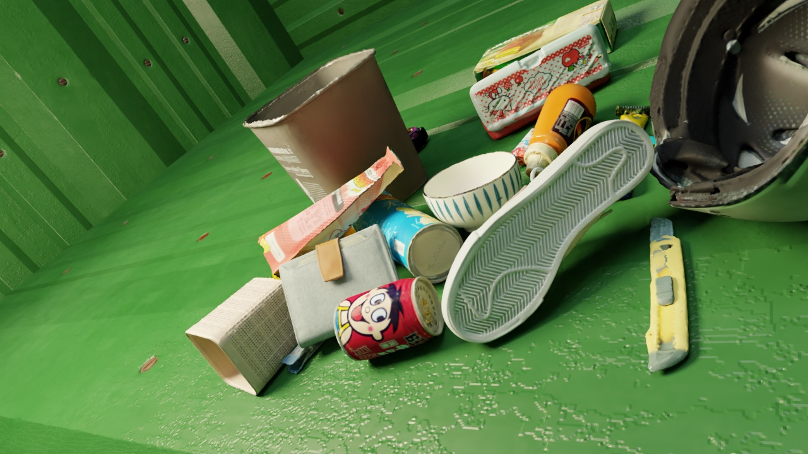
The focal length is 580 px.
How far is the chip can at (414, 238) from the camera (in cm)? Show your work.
Edges: (359, 217), (451, 264)
Physical size parallel to the image plane ≈ 13.0 cm
Size in pixels = √((451 − 359)² + (264 − 217)²) = 103 px
Distance from the camera = focal length × physical size ÷ size in pixels = 580 × 13.0 ÷ 103 = 73.2 cm
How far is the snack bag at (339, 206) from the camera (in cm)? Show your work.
Edges: (266, 260), (402, 166)
Physical size parallel to the image plane ≈ 21.2 cm
Size in pixels = √((402 − 266)² + (260 − 166)²) = 165 px
Distance from the camera = focal length × physical size ÷ size in pixels = 580 × 21.2 ÷ 165 = 74.5 cm
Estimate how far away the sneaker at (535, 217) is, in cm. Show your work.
Edges: (629, 121), (455, 335)
Physical size parallel to the image plane ≈ 25.7 cm
Size in pixels = √((629 − 455)² + (335 − 121)²) = 276 px
Distance from the camera = focal length × physical size ÷ size in pixels = 580 × 25.7 ÷ 276 = 54.0 cm
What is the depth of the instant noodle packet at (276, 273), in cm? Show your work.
Edges: (272, 277), (354, 229)
Physical size parallel to the image plane ≈ 13.7 cm
Size in pixels = √((354 − 272)² + (277 − 229)²) = 95 px
Distance from the camera = focal length × physical size ÷ size in pixels = 580 × 13.7 ÷ 95 = 83.6 cm
